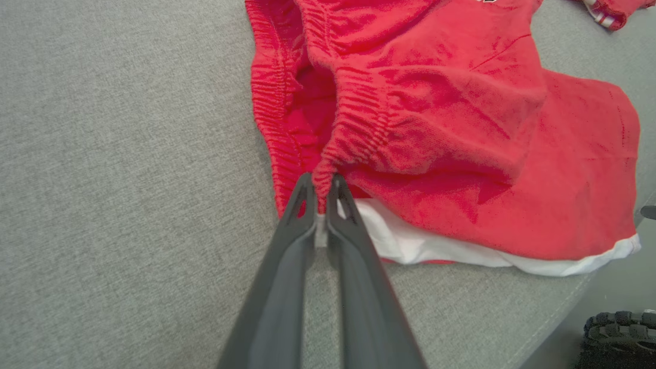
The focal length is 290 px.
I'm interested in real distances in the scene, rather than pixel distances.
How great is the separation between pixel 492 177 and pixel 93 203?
199 mm

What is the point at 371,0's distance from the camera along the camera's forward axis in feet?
0.597

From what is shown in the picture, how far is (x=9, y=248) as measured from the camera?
11.3 centimetres

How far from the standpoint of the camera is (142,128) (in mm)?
144

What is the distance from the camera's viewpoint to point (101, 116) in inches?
5.57

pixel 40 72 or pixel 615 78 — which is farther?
pixel 615 78

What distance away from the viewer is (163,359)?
11.6 cm

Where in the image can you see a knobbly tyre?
(634, 331)

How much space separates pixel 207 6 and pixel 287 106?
0.106 m

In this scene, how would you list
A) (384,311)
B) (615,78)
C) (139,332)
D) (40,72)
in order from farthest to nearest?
(615,78) → (40,72) → (139,332) → (384,311)

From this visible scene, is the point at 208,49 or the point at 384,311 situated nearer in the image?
the point at 384,311

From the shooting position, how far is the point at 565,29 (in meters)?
0.276

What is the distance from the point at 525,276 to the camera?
0.595ft

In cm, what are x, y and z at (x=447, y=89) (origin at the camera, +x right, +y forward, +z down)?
(5.6, 13.8, -4.5)

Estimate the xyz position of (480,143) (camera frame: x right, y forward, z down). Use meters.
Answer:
(0.075, 0.146, -0.021)

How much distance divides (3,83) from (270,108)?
0.148 m

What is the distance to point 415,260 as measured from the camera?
0.152 m

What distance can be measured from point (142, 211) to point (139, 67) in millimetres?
88
